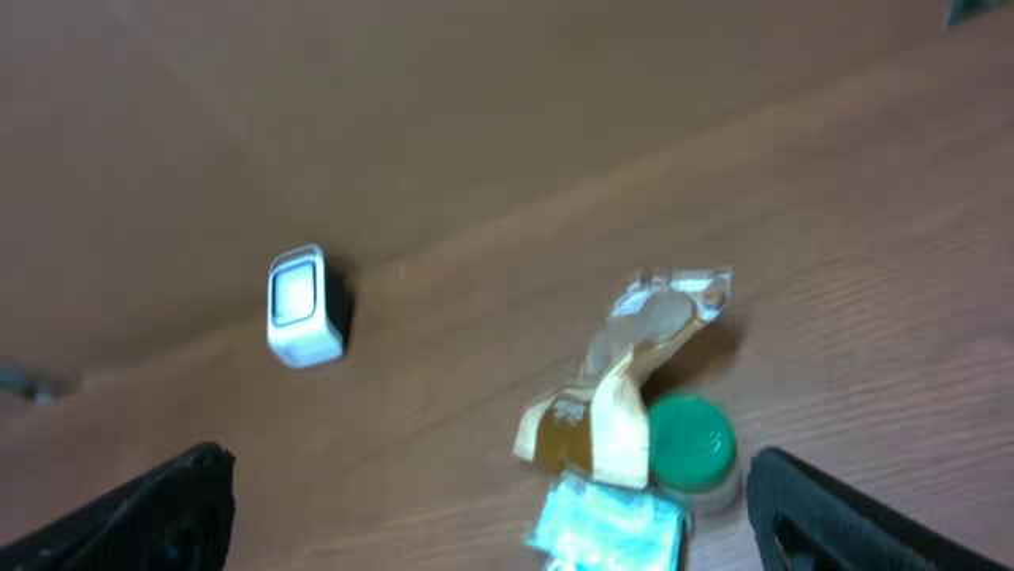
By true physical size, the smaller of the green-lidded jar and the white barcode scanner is the green-lidded jar.
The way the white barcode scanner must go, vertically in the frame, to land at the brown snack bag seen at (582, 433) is down.
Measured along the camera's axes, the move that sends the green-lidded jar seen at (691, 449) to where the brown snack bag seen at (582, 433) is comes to 71mm left, 1mm up and 35mm forward.
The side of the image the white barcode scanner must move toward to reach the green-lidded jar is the right.
